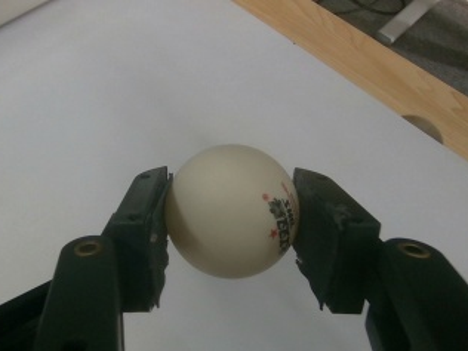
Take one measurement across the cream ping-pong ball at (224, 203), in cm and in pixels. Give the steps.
Real span ~ 3.5 cm
Endpoints: (186, 165), (279, 258)
Span in the image = sqrt((279 - 186)**2 + (258 - 165)**2) = 132 px
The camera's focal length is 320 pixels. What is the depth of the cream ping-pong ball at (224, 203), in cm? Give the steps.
Depth = focal length * real span / span in the image = 320 * 3.5 / 132 = 8.5 cm
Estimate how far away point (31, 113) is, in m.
0.28
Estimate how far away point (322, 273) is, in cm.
7.8
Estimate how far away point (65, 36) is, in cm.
32.4
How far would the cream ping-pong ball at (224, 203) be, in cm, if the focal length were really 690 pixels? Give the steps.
Depth = focal length * real span / span in the image = 690 * 3.5 / 132 = 18.3 cm
